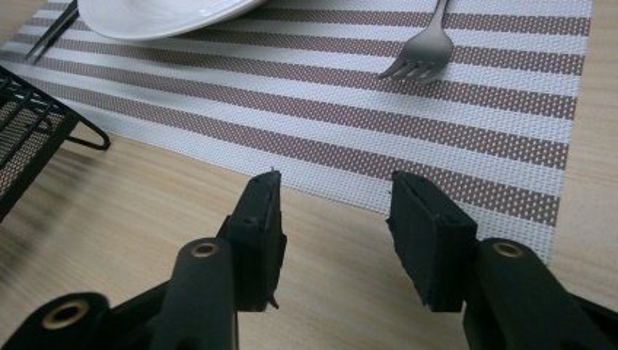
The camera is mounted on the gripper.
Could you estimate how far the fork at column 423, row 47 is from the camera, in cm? 15.6
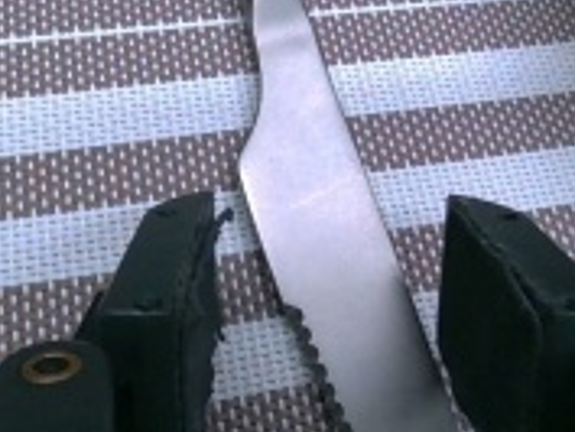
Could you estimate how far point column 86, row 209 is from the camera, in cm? 11.5
